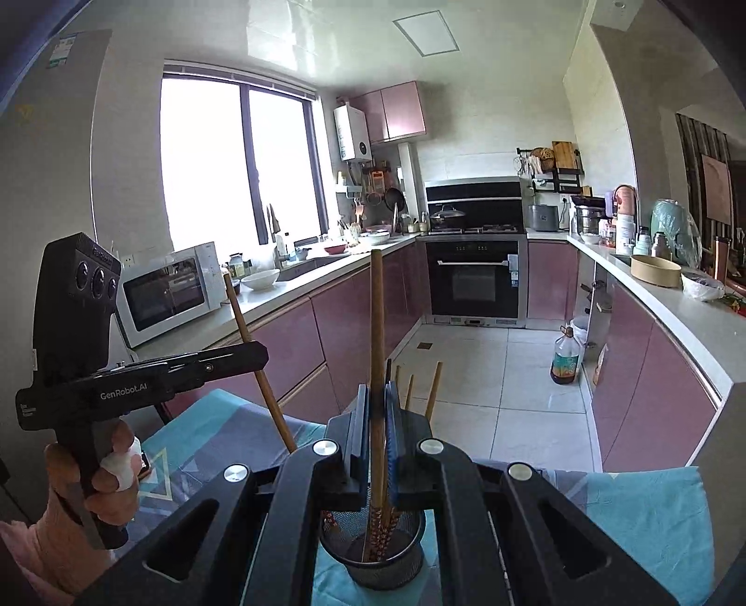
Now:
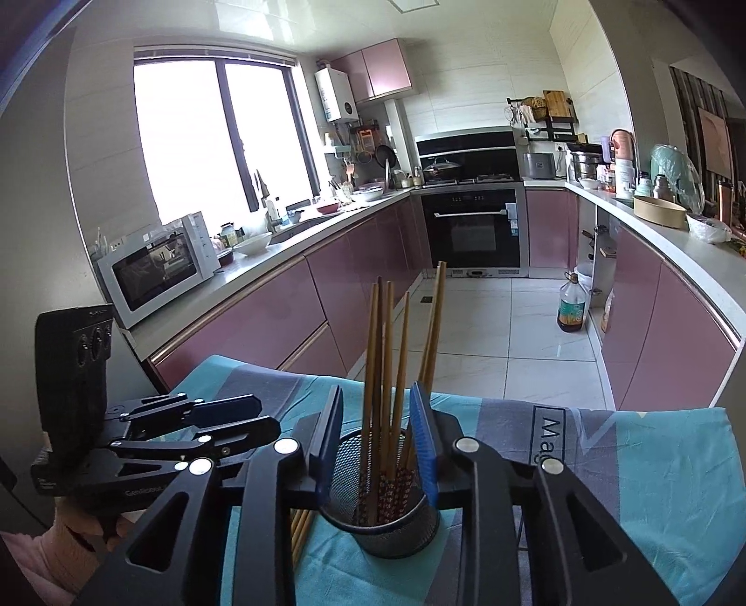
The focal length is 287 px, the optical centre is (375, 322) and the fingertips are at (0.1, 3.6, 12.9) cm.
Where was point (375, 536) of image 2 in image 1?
[367, 570]
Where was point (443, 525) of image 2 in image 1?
[426, 564]
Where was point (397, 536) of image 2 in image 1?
[387, 572]
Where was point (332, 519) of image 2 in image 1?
[332, 555]
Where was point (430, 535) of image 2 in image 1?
[415, 572]
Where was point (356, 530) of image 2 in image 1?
[351, 563]
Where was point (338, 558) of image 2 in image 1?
[333, 587]
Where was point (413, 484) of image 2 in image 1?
[397, 526]
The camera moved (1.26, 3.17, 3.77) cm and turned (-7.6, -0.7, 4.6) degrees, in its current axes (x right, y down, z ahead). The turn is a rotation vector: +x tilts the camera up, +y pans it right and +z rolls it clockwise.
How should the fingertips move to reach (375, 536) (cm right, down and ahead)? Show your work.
Same point in image 1: (367, 570)
Lens distortion: too large to triangulate
Estimated depth ≈ 15.5 cm
Right of the camera ≈ 0.0 cm
Down from the camera ≈ 14.5 cm
From the fingertips = (right, down, depth) − fingertips = (0.0, 14.5, 15.5) − (0.1, 3.6, 12.9) = (-0.1, 10.9, 2.6) cm
Is that point where the fingertips would close? no
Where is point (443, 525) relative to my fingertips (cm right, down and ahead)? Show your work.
Same point in image 1: (426, 564)
Lens distortion: too large to triangulate
Estimated depth ≈ 20.2 cm
Right of the camera ≈ 6.0 cm
Down from the camera ≈ 18.0 cm
From the fingertips = (right, down, depth) − fingertips = (6.0, 18.0, 20.2) − (0.1, 3.6, 12.9) = (5.9, 14.4, 7.3) cm
Is that point where the fingertips would close? no
